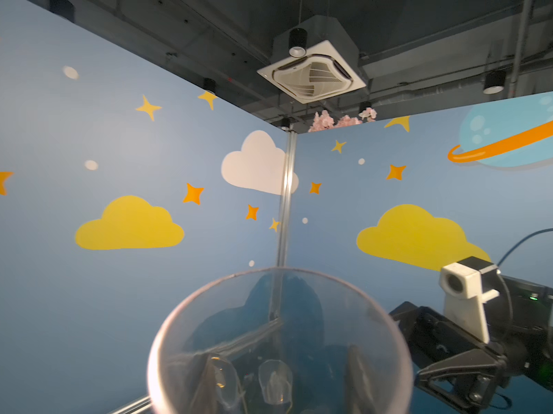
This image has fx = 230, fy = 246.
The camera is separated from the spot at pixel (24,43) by 18 in.
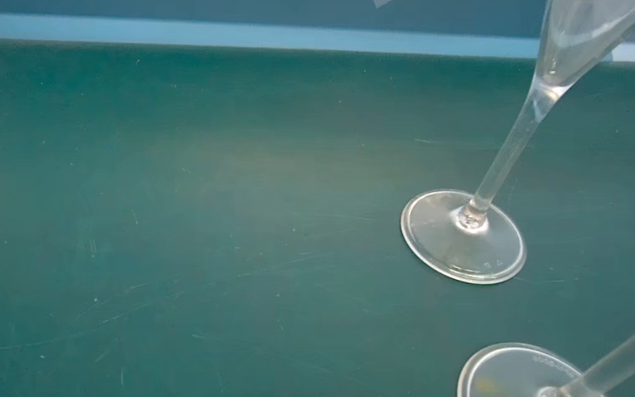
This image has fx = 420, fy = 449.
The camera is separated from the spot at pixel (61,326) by 7 in.
